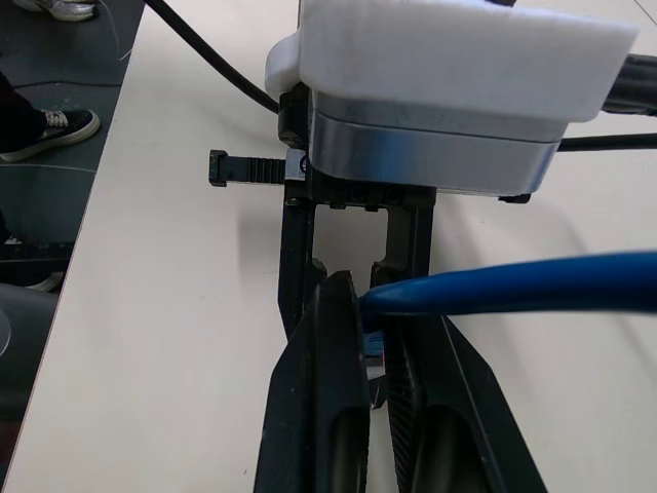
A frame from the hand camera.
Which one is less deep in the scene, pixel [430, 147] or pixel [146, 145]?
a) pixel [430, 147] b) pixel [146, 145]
a)
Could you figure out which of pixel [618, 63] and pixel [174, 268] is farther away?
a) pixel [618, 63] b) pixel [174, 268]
b)
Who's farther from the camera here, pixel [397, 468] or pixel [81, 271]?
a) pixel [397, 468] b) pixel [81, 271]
b)
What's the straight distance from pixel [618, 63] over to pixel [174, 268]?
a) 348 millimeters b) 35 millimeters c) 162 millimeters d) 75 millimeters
c)
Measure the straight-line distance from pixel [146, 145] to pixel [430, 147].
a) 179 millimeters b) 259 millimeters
a)
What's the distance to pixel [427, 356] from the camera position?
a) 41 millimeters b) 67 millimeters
b)
